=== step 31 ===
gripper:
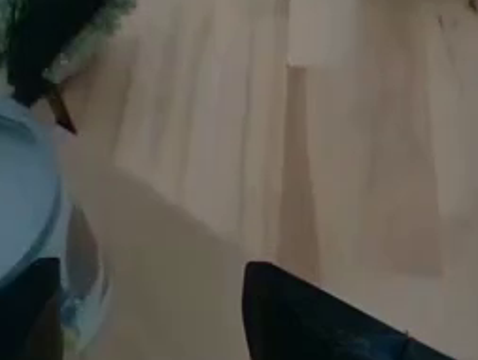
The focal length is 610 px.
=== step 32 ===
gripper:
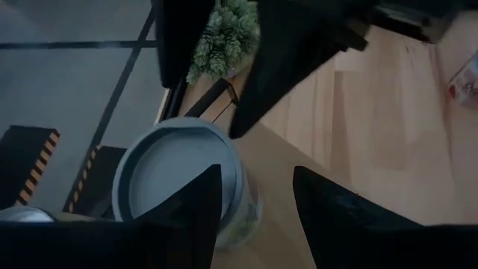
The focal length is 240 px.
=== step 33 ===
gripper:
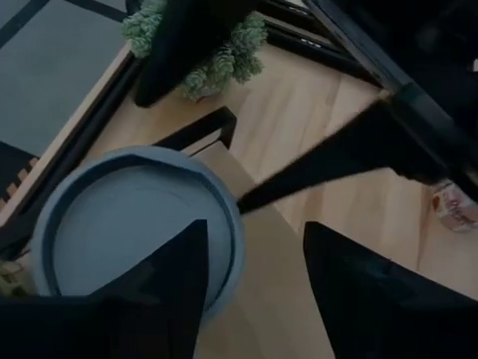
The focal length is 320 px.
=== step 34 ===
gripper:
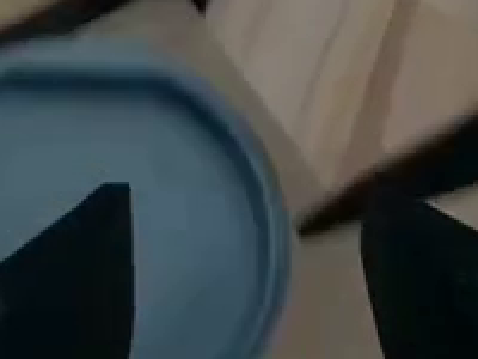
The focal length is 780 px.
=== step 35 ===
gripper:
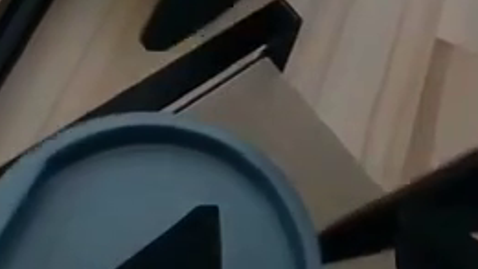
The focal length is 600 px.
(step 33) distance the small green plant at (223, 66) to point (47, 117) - 49 inches
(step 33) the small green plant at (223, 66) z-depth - 12 inches
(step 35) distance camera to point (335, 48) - 16 inches
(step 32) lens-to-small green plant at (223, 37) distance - 13 inches
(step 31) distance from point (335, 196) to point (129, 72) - 7 inches
